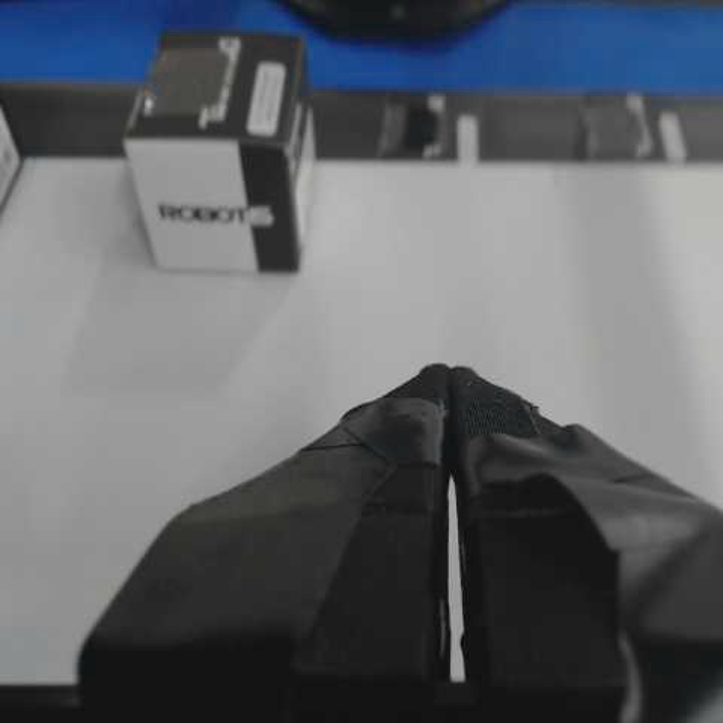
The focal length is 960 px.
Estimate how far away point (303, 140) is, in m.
0.31
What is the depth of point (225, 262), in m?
0.32
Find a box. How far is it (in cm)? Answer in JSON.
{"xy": [219, 152], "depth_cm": 27.9}
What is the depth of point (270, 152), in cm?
27.9
